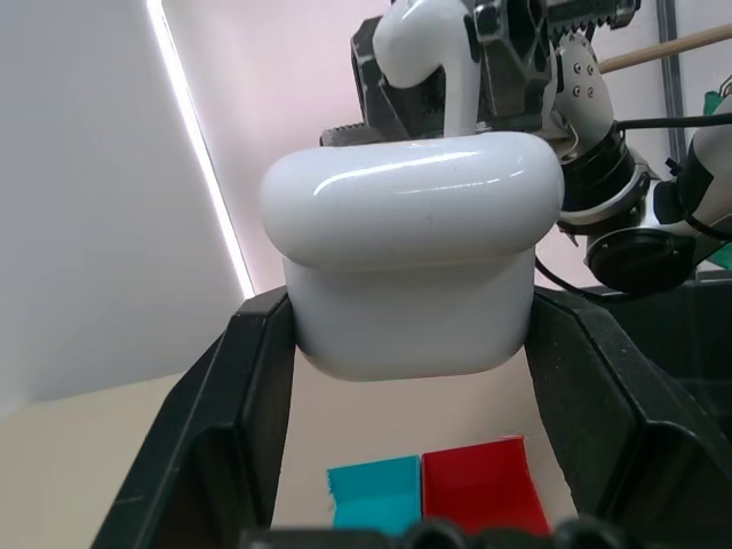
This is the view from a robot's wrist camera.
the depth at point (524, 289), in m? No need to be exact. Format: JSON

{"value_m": 0.09}

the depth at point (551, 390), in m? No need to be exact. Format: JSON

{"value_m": 0.08}

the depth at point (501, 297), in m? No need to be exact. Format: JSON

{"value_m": 0.08}

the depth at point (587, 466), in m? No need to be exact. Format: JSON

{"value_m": 0.07}

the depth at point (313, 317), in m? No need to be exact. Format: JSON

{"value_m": 0.09}

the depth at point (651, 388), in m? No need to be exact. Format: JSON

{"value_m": 0.06}

